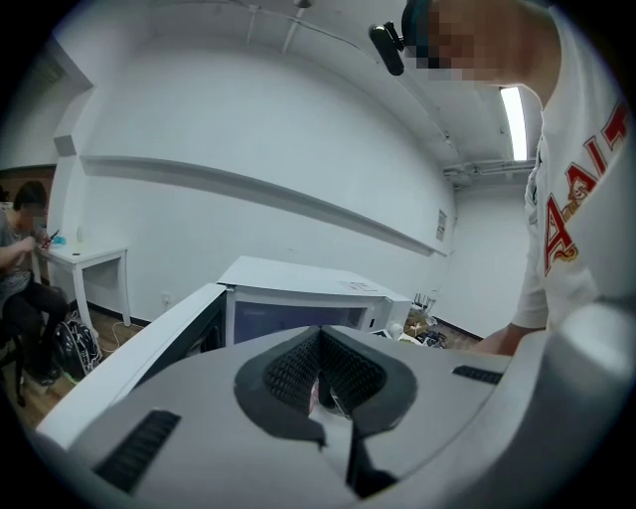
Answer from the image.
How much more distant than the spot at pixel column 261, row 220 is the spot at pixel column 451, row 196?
By about 1.24 m.
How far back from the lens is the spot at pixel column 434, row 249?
About 2.34 m from the camera.
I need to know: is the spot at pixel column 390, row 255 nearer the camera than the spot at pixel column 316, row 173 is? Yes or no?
no
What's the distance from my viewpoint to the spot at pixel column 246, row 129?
Around 0.92 m.
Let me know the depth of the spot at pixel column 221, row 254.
Approximately 1.13 m.
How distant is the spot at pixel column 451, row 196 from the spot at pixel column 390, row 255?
~2.31 m
